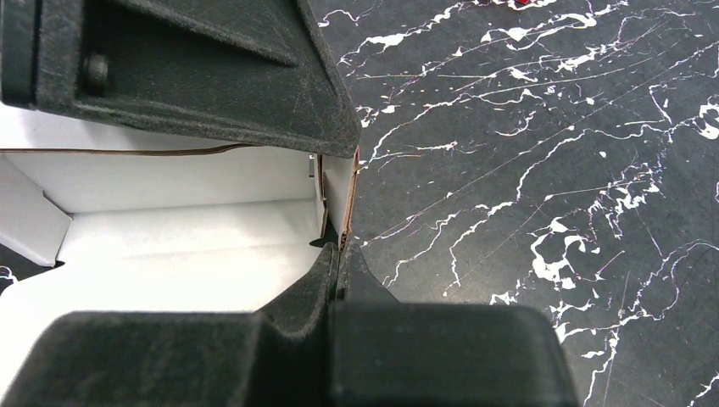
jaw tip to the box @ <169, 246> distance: 8.7 cm
